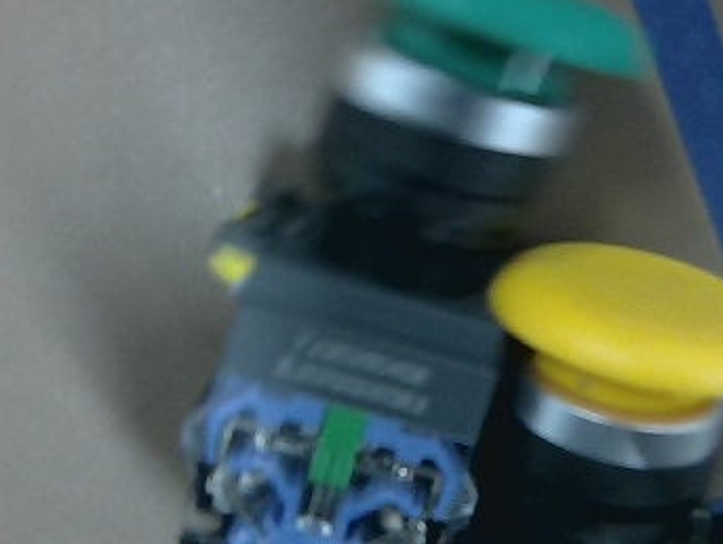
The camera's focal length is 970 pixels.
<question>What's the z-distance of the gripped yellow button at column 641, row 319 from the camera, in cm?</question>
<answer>12.8</answer>
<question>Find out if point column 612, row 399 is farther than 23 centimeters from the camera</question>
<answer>no</answer>
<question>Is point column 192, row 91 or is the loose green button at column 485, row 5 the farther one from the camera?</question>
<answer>point column 192, row 91</answer>
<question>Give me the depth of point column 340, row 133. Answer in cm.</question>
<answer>13.6</answer>
